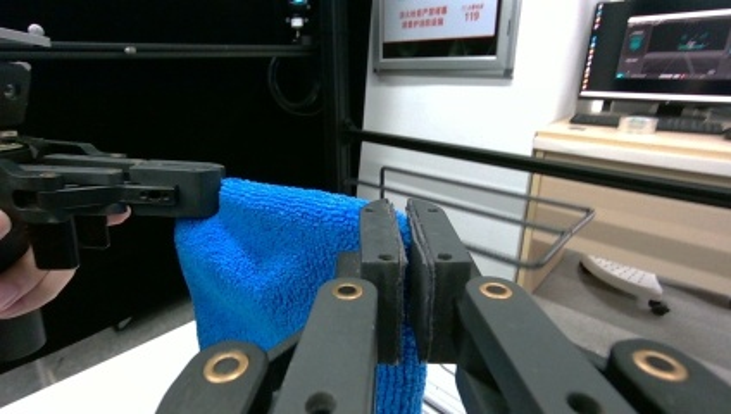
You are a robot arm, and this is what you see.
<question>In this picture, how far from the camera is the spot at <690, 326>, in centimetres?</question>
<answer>About 140.8 cm.</answer>
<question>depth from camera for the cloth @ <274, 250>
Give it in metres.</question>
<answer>Maybe 0.161 m.</answer>
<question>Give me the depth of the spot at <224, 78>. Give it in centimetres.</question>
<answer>That's 130.9 cm.</answer>
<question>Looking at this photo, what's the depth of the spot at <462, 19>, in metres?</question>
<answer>Approximately 1.334 m.</answer>
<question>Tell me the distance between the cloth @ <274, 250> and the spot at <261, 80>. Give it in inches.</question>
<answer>I'd say 55.0 in.</answer>
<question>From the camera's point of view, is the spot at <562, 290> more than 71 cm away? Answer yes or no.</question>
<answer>Yes.</answer>
